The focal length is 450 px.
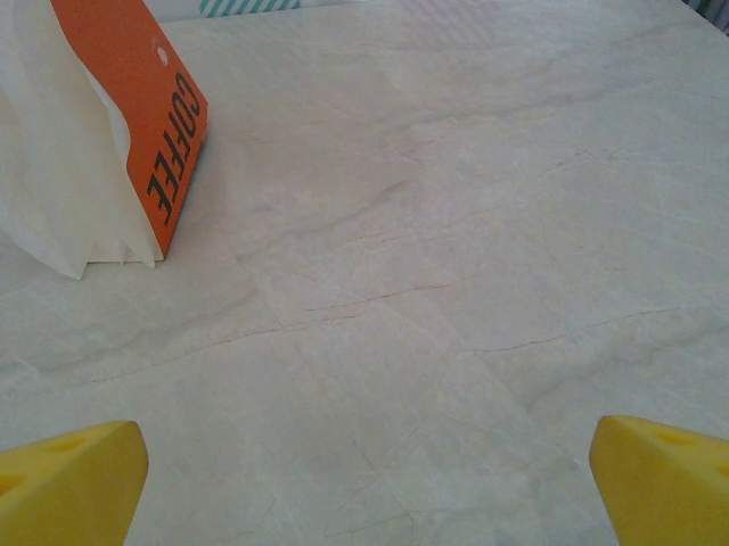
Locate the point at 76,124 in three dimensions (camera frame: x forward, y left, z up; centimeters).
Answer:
(17.1, 10.9, 5.8)

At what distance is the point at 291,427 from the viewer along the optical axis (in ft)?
0.522

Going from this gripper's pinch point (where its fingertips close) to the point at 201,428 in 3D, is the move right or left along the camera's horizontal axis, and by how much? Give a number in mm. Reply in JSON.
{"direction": "left", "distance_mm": 59}

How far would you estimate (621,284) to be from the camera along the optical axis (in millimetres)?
187

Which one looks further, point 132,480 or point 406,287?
point 406,287

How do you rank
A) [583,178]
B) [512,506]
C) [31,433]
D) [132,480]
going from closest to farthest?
[132,480], [512,506], [31,433], [583,178]

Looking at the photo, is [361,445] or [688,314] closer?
[361,445]

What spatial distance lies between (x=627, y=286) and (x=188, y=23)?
39.8cm

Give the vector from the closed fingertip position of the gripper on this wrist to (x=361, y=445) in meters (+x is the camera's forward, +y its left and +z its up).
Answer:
(0.061, 0.001, -0.024)

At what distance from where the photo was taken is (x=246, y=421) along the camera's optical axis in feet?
0.530

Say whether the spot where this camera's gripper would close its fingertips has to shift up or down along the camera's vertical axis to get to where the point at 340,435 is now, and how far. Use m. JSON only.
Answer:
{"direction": "down", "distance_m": 0.021}

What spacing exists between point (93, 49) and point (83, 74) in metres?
0.014

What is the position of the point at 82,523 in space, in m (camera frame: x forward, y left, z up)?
(0.075, 0.047, -0.042)

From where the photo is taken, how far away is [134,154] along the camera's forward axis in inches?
7.49

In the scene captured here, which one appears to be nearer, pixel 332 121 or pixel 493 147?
pixel 493 147

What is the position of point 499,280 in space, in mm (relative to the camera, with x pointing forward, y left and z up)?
(193, -60, -2)

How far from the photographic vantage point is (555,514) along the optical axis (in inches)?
5.35

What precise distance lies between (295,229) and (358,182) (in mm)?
45

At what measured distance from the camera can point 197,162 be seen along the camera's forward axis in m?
0.260

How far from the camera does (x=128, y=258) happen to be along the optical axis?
21.4 centimetres

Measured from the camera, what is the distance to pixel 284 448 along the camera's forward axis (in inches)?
6.08

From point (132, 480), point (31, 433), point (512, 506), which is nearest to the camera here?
point (132, 480)

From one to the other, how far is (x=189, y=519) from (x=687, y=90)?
34.4 cm

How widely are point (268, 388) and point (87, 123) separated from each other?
0.411 feet

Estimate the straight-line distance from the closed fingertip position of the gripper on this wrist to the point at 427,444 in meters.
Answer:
0.067

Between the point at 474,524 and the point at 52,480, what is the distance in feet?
0.380

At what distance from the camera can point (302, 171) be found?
0.814 feet
